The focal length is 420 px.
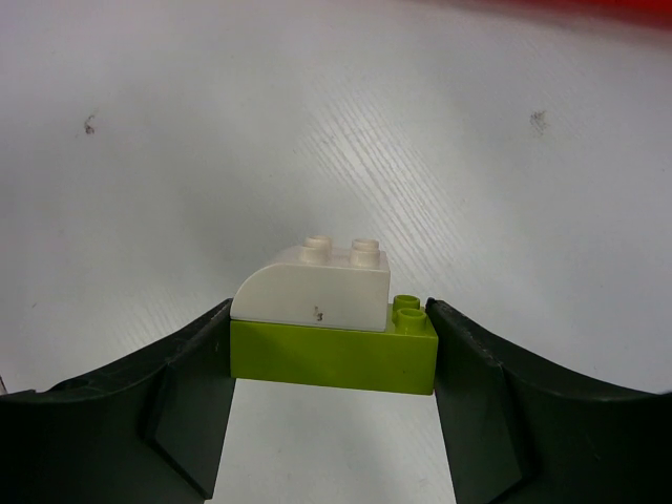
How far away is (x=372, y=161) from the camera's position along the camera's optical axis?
314mm

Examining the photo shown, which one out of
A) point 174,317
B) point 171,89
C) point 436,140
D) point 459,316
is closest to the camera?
point 459,316

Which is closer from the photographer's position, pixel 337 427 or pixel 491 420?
pixel 491 420

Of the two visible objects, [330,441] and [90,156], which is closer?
[330,441]

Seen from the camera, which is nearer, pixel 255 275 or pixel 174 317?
pixel 255 275

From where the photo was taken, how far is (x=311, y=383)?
0.127 meters

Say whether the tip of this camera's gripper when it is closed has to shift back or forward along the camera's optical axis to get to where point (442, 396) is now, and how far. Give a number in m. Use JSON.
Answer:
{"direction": "back", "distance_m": 0.027}

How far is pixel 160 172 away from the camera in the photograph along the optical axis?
32.0 centimetres

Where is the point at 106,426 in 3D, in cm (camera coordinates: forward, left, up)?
(6.2, 3.4, -2.7)

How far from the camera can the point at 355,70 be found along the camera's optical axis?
13.08 inches

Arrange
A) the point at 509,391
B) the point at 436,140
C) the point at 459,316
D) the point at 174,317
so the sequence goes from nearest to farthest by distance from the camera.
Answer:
the point at 509,391
the point at 459,316
the point at 174,317
the point at 436,140

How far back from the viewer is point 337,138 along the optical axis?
320 millimetres

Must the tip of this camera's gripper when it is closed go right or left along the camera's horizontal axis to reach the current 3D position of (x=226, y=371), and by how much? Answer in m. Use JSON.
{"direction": "left", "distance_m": 0.032}

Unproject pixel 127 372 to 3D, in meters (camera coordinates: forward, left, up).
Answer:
(0.082, 0.041, -0.024)

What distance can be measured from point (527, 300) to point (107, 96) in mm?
363

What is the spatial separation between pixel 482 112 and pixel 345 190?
12.3 cm

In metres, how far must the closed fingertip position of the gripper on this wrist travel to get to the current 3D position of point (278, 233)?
0.164

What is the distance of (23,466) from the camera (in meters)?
0.050

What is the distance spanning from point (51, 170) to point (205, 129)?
0.414ft

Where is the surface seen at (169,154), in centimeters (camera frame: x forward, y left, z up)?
(32.3, 12.8, 7.5)

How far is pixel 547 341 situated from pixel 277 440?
0.194 meters

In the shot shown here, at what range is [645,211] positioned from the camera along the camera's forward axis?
0.970 ft

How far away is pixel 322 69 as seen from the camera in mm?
334

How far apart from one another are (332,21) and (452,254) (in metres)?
0.218

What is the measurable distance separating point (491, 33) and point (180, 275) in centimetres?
31.2

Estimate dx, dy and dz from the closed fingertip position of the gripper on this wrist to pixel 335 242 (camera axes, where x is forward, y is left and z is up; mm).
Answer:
(152, -2, 27)

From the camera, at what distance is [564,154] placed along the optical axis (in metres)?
0.308
